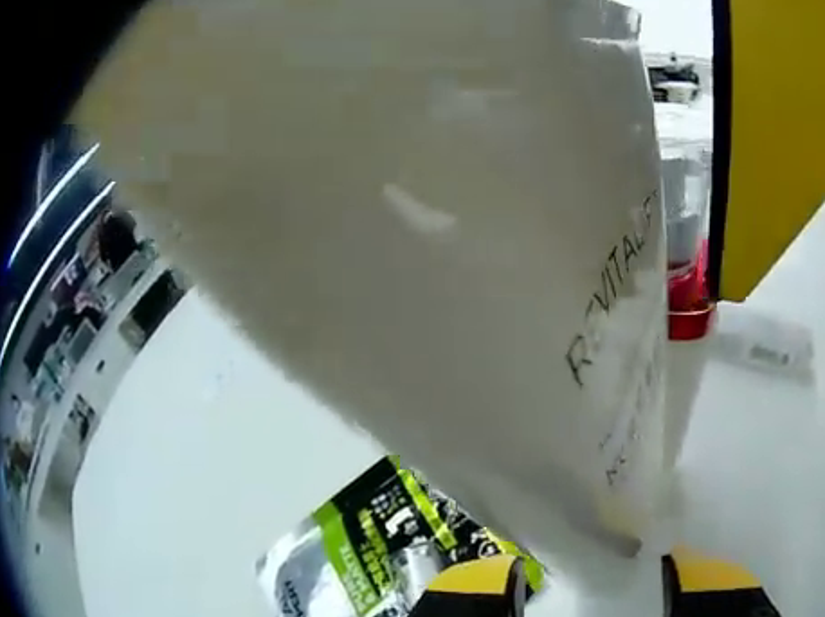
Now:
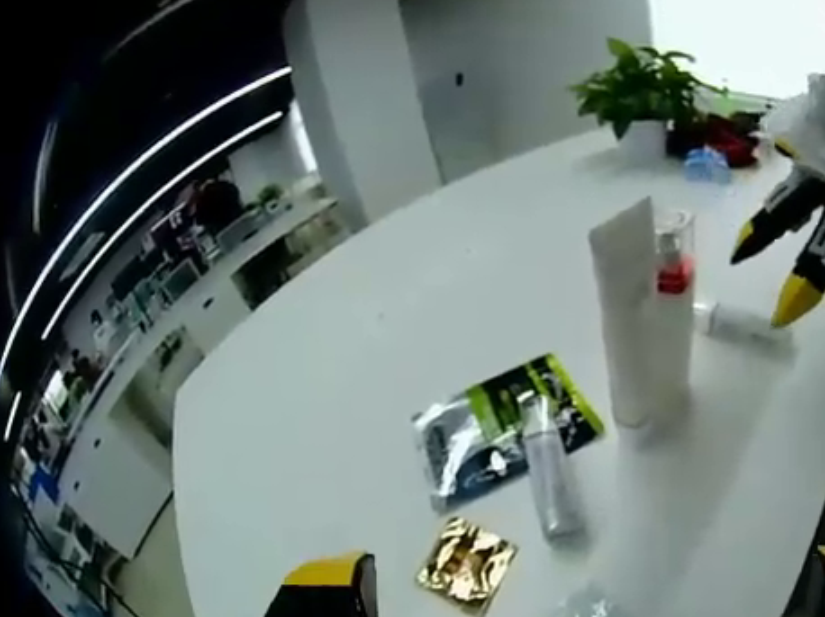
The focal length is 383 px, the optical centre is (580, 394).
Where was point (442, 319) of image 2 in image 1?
[280, 379]
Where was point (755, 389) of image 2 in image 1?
[776, 446]
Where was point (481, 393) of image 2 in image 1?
[335, 516]
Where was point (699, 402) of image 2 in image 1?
[696, 491]
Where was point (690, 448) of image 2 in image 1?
hidden
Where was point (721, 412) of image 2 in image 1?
[735, 505]
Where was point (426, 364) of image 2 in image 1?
[262, 463]
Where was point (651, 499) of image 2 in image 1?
out of view
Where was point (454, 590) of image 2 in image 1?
out of view
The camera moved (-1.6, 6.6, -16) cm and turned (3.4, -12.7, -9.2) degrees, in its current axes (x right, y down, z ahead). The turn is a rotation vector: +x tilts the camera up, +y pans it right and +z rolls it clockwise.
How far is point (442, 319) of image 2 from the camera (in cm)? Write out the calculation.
Match in image 1: (280, 379)
Lens distortion: too large to triangulate
Depth by eye ~ 47.6 cm
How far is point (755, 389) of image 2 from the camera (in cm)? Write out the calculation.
Match in image 1: (776, 446)
Lens distortion: too large to triangulate
Depth by eye ~ 32.5 cm
